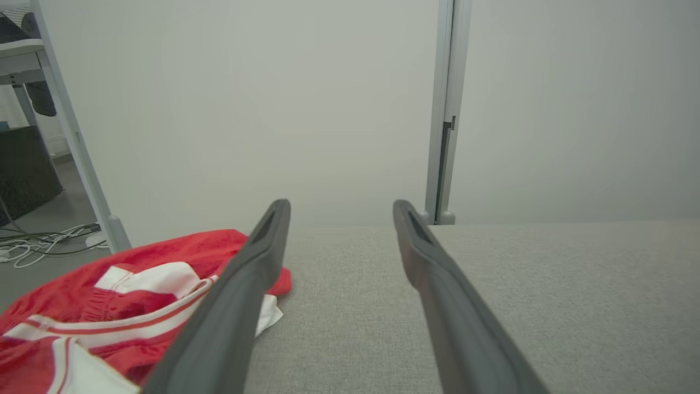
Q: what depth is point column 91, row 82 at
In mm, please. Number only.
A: 680
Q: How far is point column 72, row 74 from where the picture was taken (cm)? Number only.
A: 67.2
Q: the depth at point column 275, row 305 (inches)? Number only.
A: 11.1
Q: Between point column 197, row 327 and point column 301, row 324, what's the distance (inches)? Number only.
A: 9.4
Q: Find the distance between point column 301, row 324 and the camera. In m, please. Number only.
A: 0.276
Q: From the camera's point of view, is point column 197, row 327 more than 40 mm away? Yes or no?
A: Yes.
